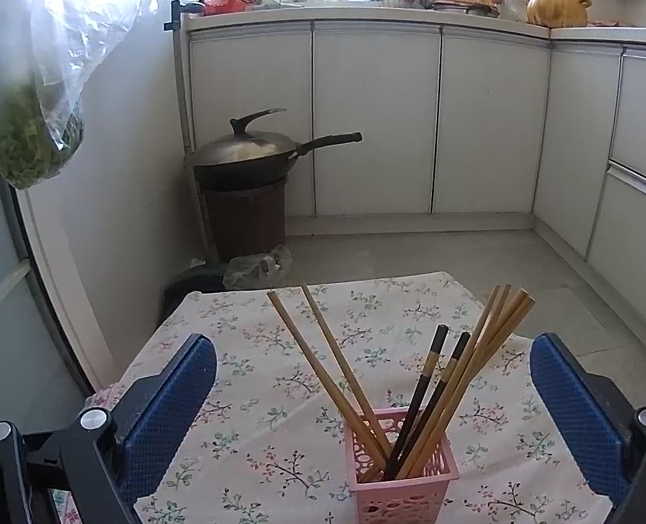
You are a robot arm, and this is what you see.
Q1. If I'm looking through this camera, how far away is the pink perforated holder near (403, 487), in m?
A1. Somewhere near 0.235 metres.

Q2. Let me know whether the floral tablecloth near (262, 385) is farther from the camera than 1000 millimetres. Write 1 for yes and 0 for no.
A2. 0

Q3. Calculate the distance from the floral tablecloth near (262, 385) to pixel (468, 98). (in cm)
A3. They're about 109.0 centimetres apart.

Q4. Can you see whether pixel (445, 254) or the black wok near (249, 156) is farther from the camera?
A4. Pixel (445, 254), it's more distant.

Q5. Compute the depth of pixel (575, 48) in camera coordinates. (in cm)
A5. I'd say 86.1 centimetres.

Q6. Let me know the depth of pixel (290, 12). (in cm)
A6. Approximately 99.1 centimetres.

